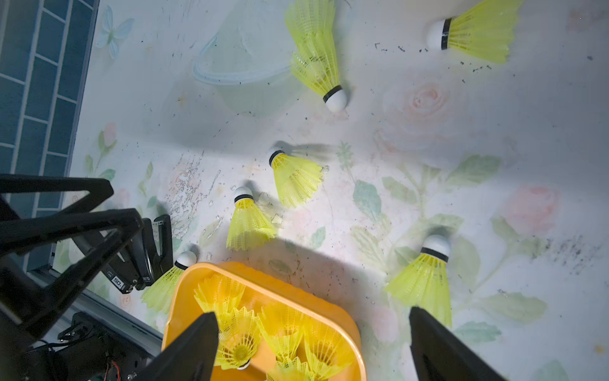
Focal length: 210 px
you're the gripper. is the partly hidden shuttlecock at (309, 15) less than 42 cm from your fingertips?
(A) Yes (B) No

A

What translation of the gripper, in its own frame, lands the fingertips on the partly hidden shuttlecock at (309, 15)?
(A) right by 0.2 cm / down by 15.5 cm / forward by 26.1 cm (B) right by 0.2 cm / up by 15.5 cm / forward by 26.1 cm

B

